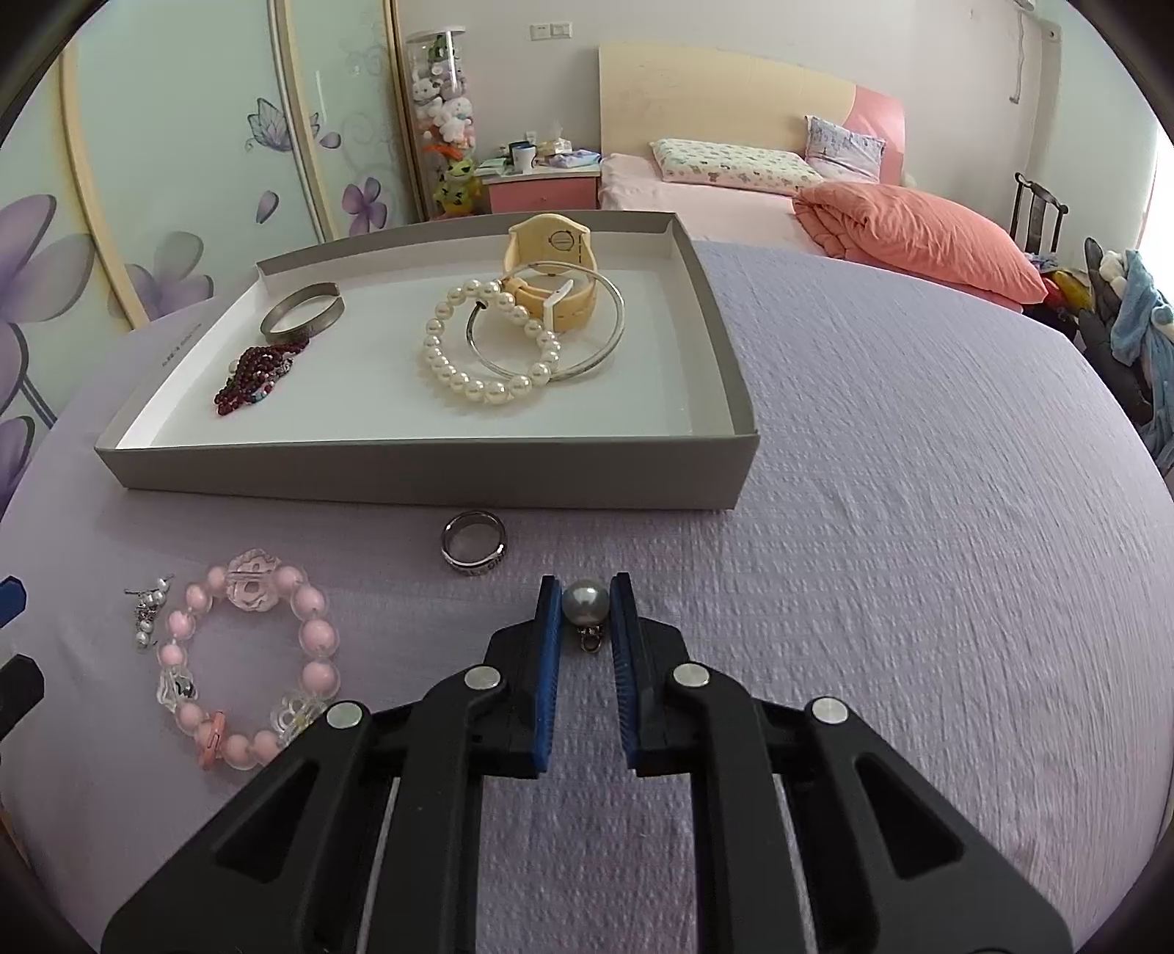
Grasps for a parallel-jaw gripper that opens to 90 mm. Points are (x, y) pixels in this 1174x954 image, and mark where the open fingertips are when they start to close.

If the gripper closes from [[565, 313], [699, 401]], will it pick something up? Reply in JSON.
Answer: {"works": false, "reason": "finger_hits_object"}

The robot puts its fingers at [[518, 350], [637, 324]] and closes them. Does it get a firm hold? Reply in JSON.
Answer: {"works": true}

